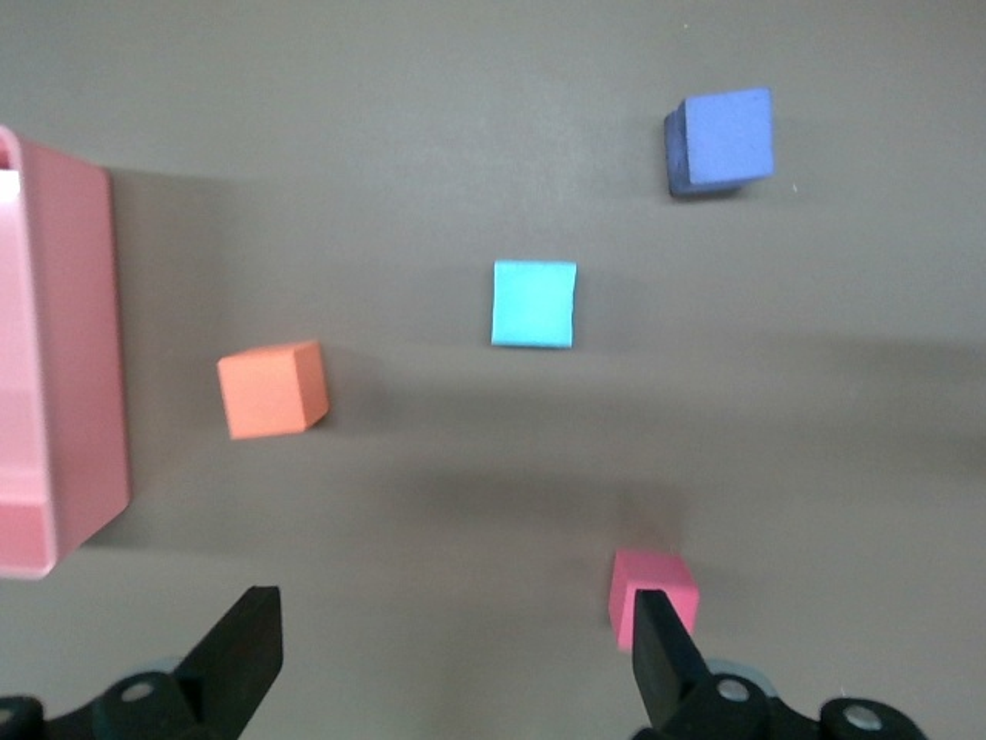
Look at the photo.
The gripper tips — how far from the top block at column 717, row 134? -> About 14.7 in.
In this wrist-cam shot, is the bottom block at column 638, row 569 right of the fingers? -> Yep
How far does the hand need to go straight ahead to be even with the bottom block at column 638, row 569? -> 13.0 in along the approach axis.
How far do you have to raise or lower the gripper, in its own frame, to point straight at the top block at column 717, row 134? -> In the gripper's frame, the vertical correction needed to align with the top block at column 717, row 134 is 8.1 in up.
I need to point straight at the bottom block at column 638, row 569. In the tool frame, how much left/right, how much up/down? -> You'd move 5.1 in to the right and 5.2 in down.
